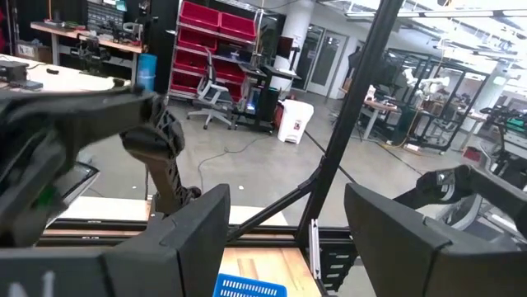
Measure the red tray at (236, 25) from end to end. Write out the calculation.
Actual size ≈ 52.6 cm
Endpoints: (220, 22), (255, 31)
Size in pixels = √((255 − 220)² + (31 − 22)²) = 36 px
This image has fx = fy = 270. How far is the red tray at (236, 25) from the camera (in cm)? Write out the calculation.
Distance from the camera = focal length × actual size ÷ size in pixels = 270 × 52.6 ÷ 36 = 394.5 cm
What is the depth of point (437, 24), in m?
4.82
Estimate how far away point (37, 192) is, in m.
0.15
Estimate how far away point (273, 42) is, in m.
3.93
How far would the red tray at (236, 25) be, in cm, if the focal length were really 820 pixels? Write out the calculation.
Distance from the camera = focal length × actual size ÷ size in pixels = 820 × 52.6 ÷ 36 = 1198.1 cm
